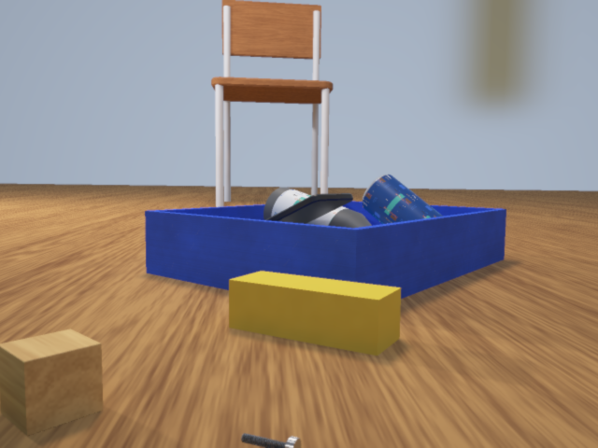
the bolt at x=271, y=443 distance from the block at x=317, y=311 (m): 0.149
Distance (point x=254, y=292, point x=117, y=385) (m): 0.124
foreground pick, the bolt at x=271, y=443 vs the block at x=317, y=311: bolt
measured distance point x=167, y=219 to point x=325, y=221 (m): 0.183
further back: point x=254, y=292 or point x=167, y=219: point x=167, y=219
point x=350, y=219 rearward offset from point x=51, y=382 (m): 0.360
